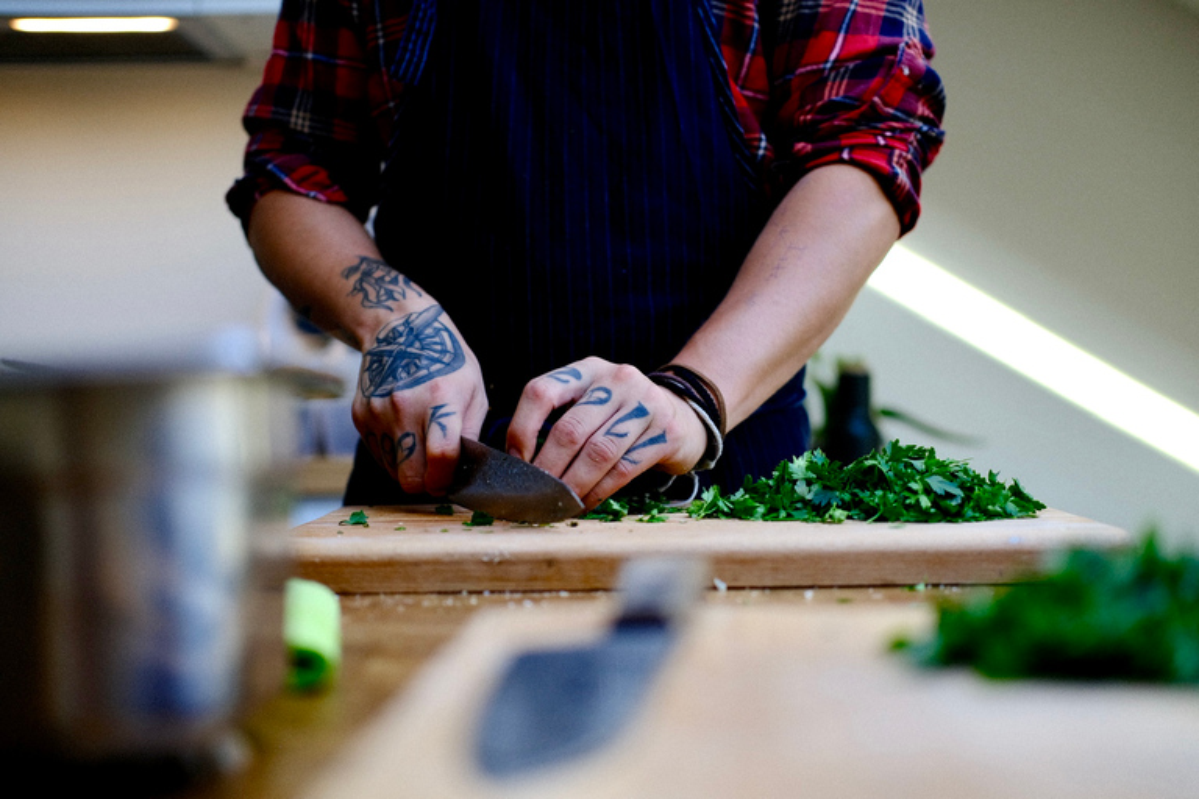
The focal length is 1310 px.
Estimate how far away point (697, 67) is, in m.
1.005
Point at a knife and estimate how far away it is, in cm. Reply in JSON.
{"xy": [587, 676], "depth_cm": 49.2}
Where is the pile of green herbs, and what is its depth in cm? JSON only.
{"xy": [859, 492], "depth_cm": 85.0}
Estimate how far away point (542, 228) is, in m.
0.992
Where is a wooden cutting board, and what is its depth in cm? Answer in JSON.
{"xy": [723, 545], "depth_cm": 73.0}
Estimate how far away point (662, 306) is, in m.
0.993
